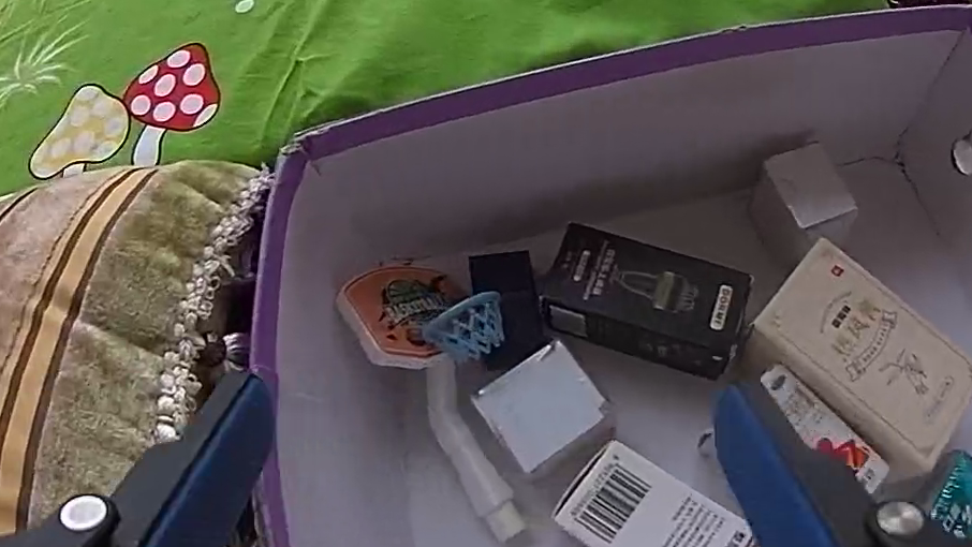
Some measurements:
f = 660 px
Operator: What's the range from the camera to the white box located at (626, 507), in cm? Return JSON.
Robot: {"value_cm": 21.8}
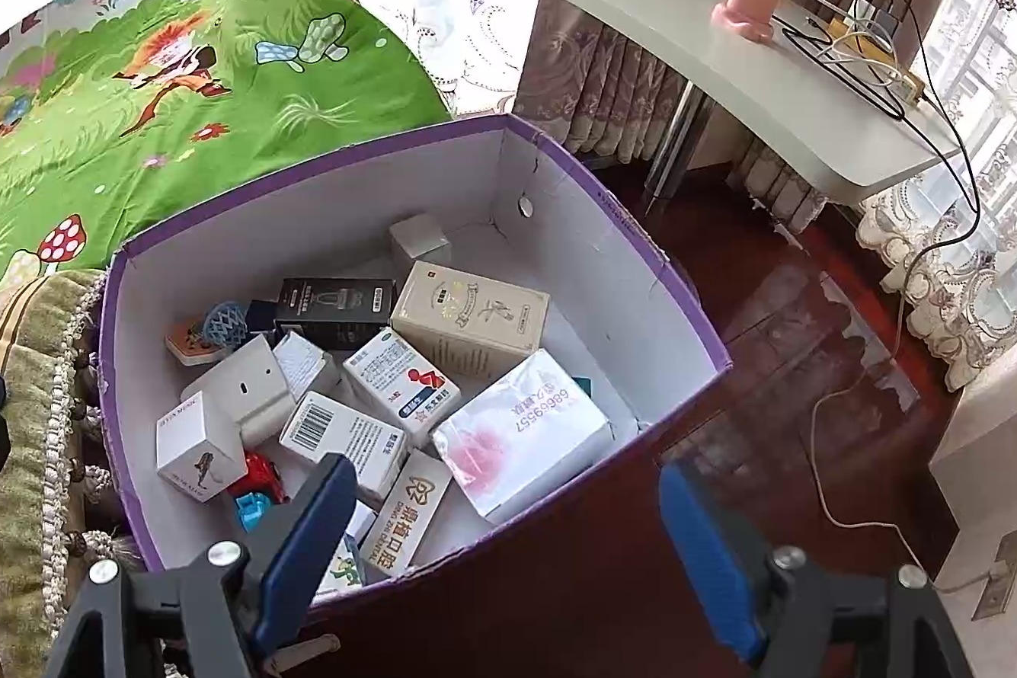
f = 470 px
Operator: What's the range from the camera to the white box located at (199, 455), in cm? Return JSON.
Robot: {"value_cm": 20.6}
